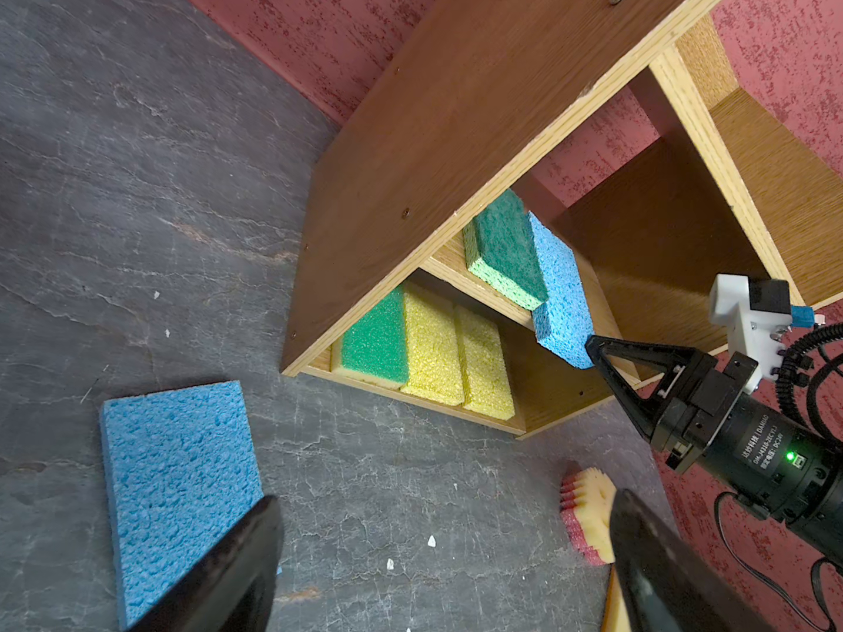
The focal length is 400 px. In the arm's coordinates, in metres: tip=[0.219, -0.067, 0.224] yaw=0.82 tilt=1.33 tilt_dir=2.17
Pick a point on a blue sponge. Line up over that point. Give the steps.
Blue sponge: pixel (178, 450)
Spot straight below the gripper: (151, 626)
Gap right in the picture ≈ -0.025 m (measured in the arm's xy plane; from this camera angle, the point appears right of the landing spot)
Gap up in the picture ≈ 0.077 m
Picture right, in the arm's axes = (cos(yaw), sin(yaw)) = (cos(0.82), sin(0.82)) = (0.682, 0.731)
Picture up, in the arm's axes = (-sin(yaw), cos(yaw)) = (-0.731, 0.682)
Move = gap right * picture right + gap up * picture up = -0.025 * (0.682, 0.731) + 0.077 * (-0.731, 0.682) = (-0.073, 0.034) m
New position = tip + move = (0.219, -0.067) + (-0.073, 0.034) = (0.146, -0.033) m
Distance to move = sqrt((-0.073)^2 + 0.034^2) = 0.081 m
Lined up before the move (within 0.02 m)? 0.081 >= 0.02, so no
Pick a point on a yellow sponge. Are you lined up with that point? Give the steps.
Yellow sponge: pixel (488, 398)
Spot straight below the gripper: (151, 626)
Gap right in the picture ≈ 0.240 m
Gap up in the picture ≈ 0.202 m
Picture right, in the arm's axes = (cos(yaw), sin(yaw)) = (cos(0.82), sin(0.82)) = (0.682, 0.731)
Picture up, in the arm's axes = (-sin(yaw), cos(yaw)) = (-0.731, 0.682)
Move = gap right * picture right + gap up * picture up = 0.240 * (0.682, 0.731) + 0.202 * (-0.731, 0.682) = (0.016, 0.313) m
New position = tip + move = (0.219, -0.067) + (0.016, 0.313) = (0.235, 0.246) m
Distance to move = sqrt(0.016^2 + 0.313^2) = 0.313 m
Lined up (within 0.02 m)? 0.313 >= 0.02, so no
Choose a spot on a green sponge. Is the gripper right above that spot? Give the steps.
Green sponge: pixel (495, 237)
Spot straight below the gripper: (151, 626)
Gap right in the picture ≈ 0.081 m
Gap up in the picture ≈ 0.196 m
Picture right, in the arm's axes = (cos(yaw), sin(yaw)) = (cos(0.82), sin(0.82)) = (0.682, 0.731)
Picture up, in the arm's axes = (-sin(yaw), cos(yaw)) = (-0.731, 0.682)
Move = gap right * picture right + gap up * picture up = 0.081 * (0.682, 0.731) + 0.196 * (-0.731, 0.682) = (-0.088, 0.193) m
New position = tip + move = (0.219, -0.067) + (-0.088, 0.193) = (0.131, 0.126) m
Distance to move = sqrt((-0.088)^2 + 0.193^2) = 0.212 m
Lined up (within 0.02 m)? 0.212 >= 0.02, so no
